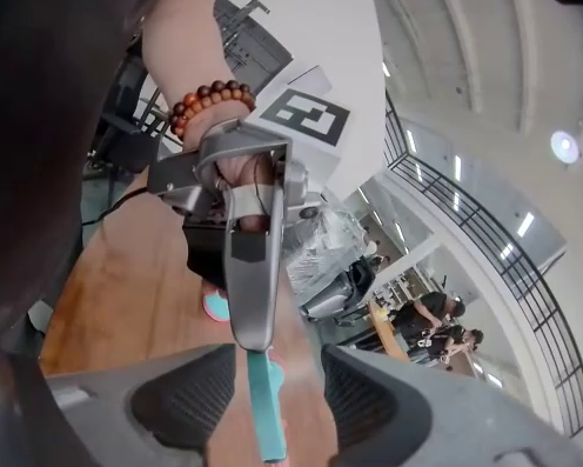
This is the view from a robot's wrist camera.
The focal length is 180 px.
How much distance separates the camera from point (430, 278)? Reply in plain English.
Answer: I'd say 3.46 m.
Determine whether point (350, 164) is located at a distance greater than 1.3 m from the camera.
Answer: Yes
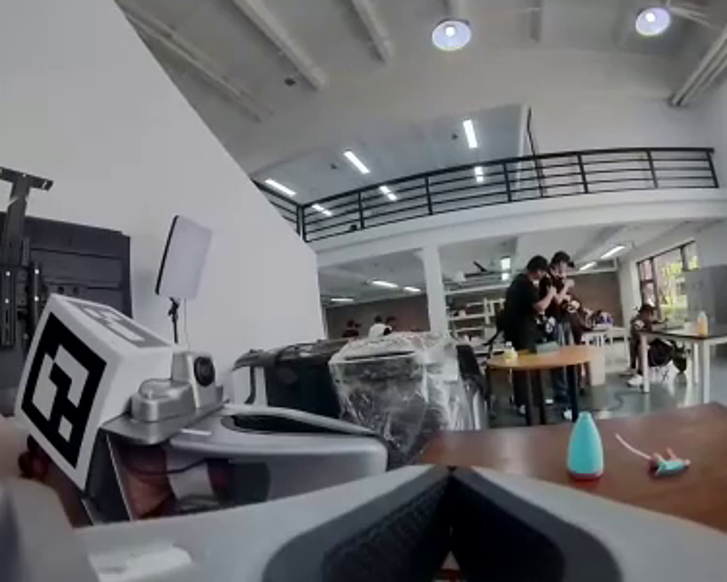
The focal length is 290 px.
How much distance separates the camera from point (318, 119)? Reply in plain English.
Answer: I'd say 5.47 m.
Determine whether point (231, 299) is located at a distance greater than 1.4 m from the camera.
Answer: Yes
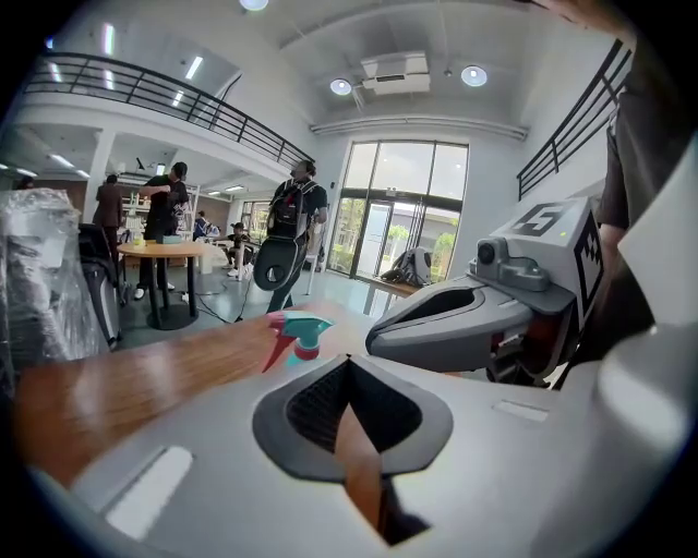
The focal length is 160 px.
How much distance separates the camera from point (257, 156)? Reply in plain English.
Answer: I'd say 3.01 m.
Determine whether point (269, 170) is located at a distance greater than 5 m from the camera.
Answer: No
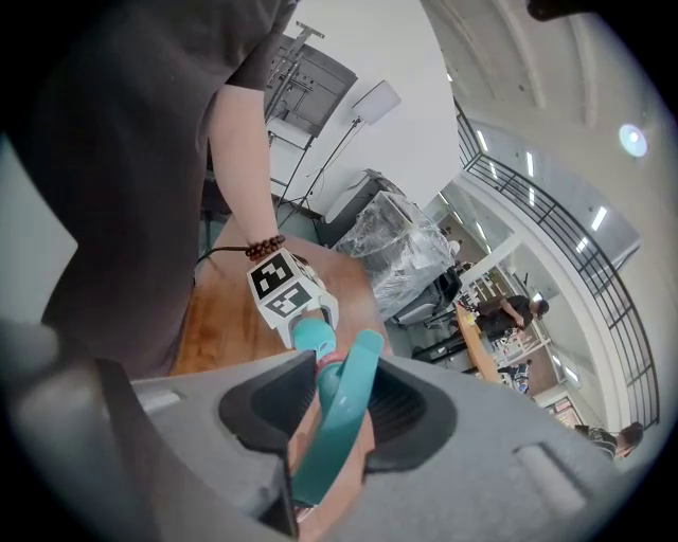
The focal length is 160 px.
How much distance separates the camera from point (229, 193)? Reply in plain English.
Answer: I'd say 0.20 m.
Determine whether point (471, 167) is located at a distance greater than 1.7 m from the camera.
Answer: Yes
